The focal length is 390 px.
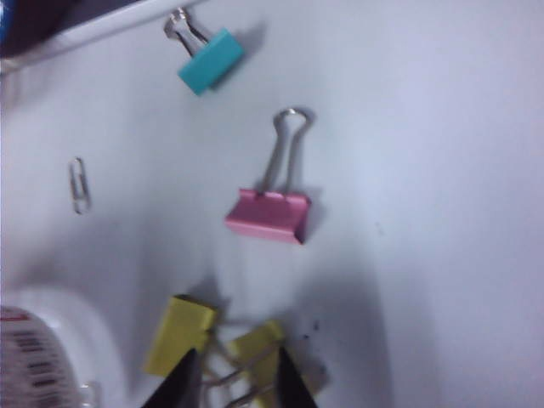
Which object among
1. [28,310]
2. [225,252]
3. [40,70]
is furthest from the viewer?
[40,70]

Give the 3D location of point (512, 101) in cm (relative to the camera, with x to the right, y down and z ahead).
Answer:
(7.2, -3.1, 11.8)

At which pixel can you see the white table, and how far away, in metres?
(442, 170), 0.120 metres

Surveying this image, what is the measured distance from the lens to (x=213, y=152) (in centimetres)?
15.3

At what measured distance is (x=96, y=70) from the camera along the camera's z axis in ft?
0.626

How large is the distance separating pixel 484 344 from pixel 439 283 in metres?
0.019

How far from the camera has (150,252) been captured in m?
0.151

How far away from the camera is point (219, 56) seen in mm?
150

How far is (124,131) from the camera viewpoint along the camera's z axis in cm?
17.3

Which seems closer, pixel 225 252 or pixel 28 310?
pixel 225 252

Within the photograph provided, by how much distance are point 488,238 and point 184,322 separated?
0.097 m

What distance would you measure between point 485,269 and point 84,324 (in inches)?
5.71

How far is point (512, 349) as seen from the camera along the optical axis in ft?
0.335

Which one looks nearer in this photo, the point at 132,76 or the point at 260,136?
the point at 260,136

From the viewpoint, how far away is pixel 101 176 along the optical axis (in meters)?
0.171

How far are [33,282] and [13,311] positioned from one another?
2.5 cm

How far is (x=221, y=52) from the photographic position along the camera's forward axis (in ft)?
0.491

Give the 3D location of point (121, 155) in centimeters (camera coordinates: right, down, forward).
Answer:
(-6.8, -2.1, 17.0)
